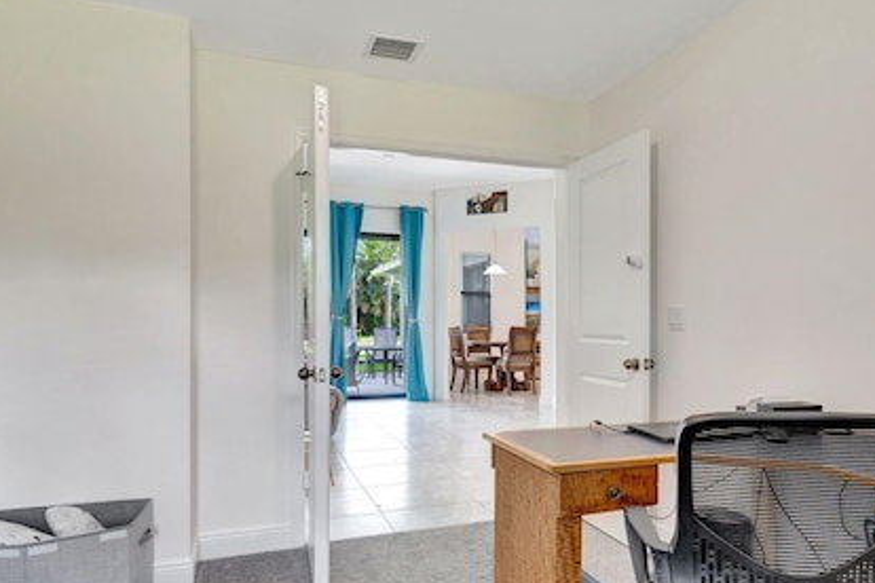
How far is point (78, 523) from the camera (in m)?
2.480
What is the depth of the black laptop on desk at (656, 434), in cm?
215.1
